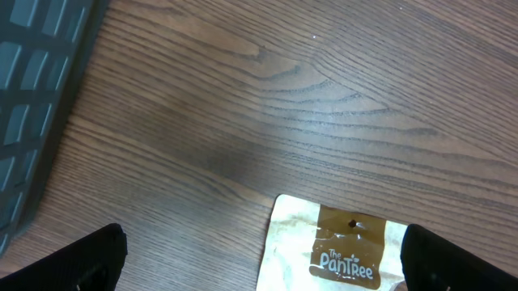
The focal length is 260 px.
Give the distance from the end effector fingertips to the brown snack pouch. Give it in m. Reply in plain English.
roughly 0.197 m
